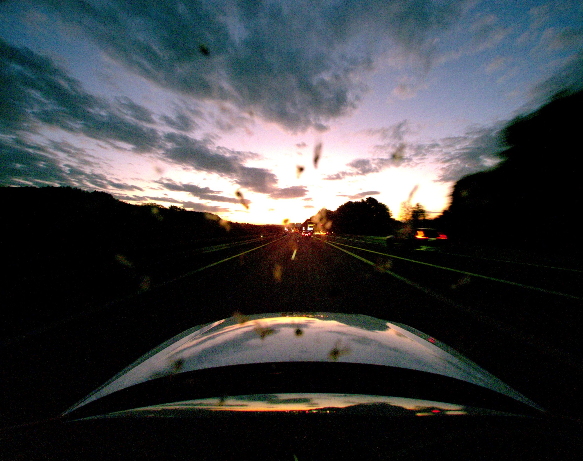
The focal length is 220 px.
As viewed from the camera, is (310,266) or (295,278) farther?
(310,266)

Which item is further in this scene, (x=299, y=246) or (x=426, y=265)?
(x=299, y=246)

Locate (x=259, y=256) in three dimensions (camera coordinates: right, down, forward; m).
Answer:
(-2.26, 1.65, 13.50)

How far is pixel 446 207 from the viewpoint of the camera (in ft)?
78.9

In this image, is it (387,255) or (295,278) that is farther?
(387,255)

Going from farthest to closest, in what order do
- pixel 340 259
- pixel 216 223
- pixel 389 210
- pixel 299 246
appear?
1. pixel 389 210
2. pixel 299 246
3. pixel 216 223
4. pixel 340 259

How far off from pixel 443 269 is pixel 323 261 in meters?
4.81

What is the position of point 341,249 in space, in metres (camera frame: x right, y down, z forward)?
(3.53, 1.55, 16.89)

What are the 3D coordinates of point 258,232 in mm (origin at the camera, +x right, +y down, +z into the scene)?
(-4703, 447, 27995)

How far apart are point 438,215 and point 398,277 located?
25830mm

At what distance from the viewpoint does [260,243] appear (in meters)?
26.4

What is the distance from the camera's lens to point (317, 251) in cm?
1526

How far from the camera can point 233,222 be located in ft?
67.8

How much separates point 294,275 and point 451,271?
5.47 metres

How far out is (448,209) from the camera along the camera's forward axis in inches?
929

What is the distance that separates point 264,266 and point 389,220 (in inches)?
2601

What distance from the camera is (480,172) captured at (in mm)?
21193

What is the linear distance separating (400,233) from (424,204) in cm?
2336

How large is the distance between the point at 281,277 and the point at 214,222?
11931 millimetres

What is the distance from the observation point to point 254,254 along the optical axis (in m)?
15.0

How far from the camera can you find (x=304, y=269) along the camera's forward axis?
844 centimetres

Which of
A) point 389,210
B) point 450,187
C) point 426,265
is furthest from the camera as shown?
point 389,210

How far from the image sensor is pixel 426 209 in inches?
1374
